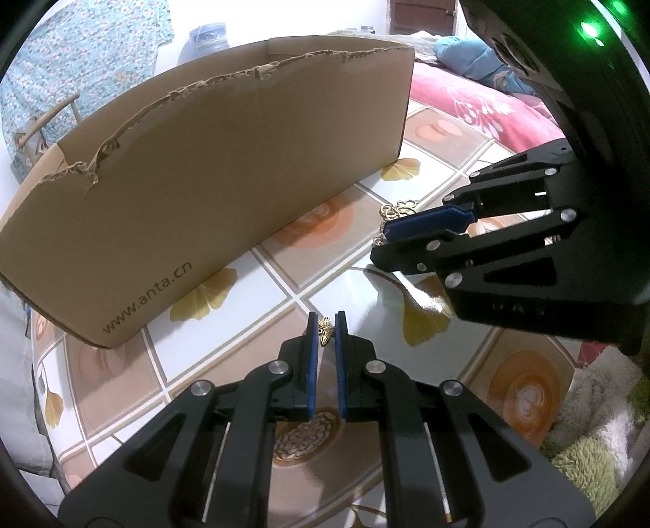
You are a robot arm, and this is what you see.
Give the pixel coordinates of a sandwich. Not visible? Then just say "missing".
missing
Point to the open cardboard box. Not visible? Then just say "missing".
(228, 171)
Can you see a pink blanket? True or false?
True
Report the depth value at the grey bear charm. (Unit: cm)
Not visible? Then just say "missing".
missing
